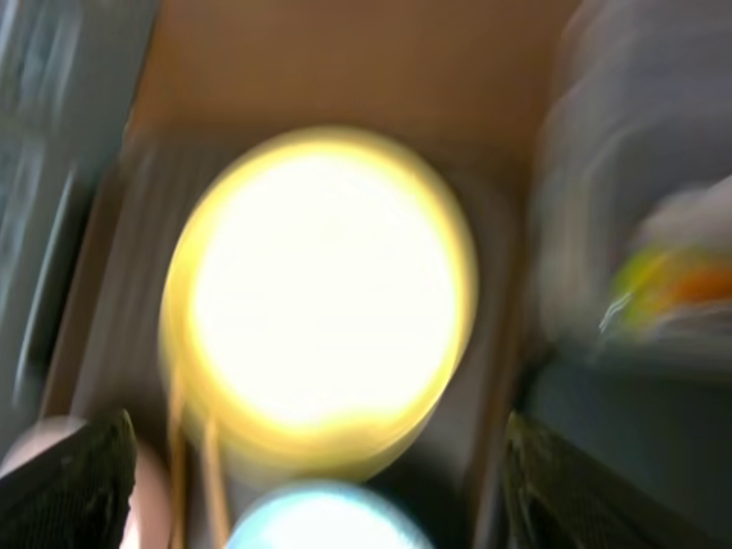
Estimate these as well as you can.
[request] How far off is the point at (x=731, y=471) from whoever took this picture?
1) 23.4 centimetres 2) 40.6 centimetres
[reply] 1
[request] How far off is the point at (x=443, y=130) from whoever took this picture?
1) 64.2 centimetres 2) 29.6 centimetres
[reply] 2
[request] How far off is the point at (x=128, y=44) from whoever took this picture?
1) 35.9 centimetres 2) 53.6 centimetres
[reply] 1
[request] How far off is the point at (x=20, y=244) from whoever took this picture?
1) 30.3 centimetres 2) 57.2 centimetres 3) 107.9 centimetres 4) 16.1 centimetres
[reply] 1
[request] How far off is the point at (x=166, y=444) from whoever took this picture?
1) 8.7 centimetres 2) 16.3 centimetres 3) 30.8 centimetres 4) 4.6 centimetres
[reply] 3
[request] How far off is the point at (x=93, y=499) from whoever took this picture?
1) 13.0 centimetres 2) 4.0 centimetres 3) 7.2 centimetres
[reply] 3
